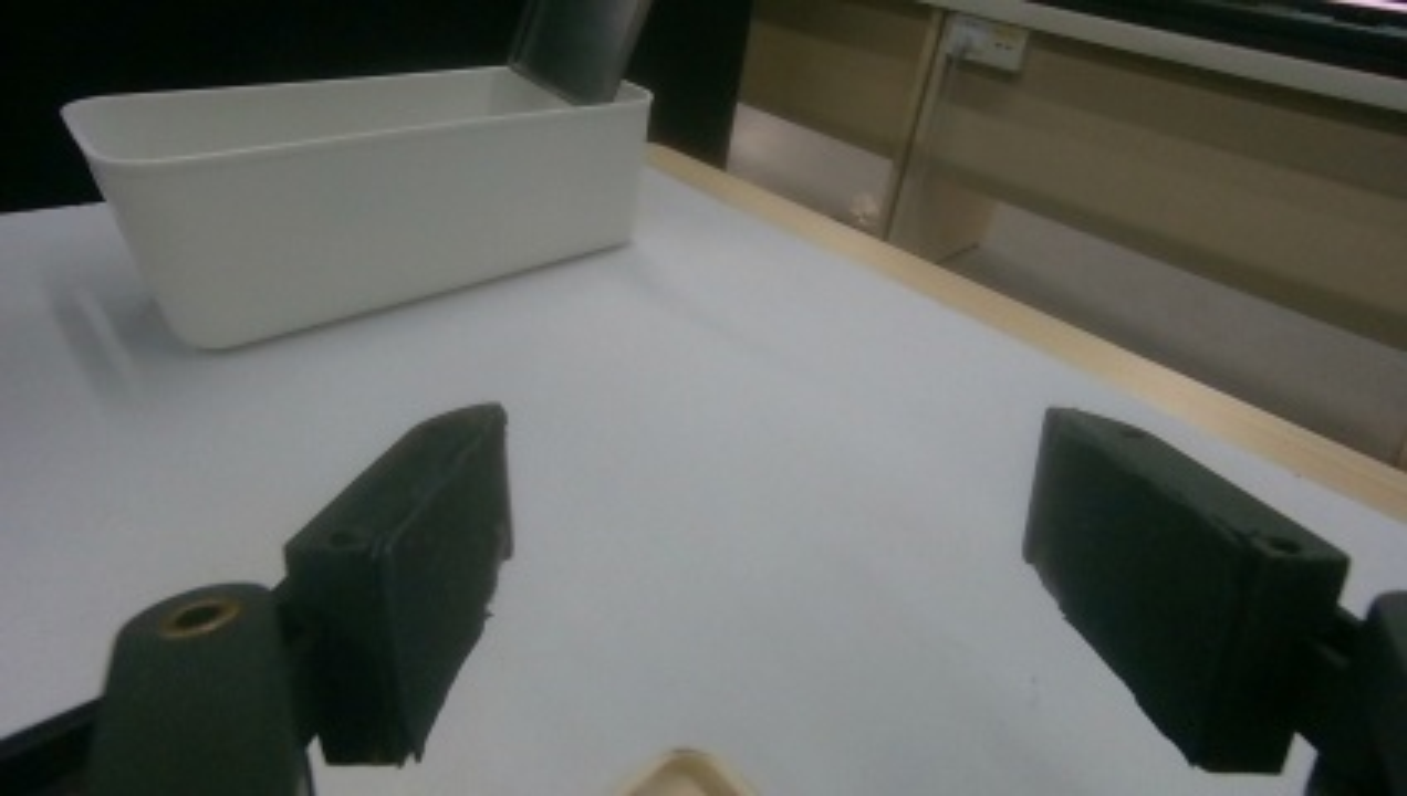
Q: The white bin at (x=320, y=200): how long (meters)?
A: 0.254 meters
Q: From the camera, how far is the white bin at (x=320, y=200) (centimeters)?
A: 32.8 centimeters
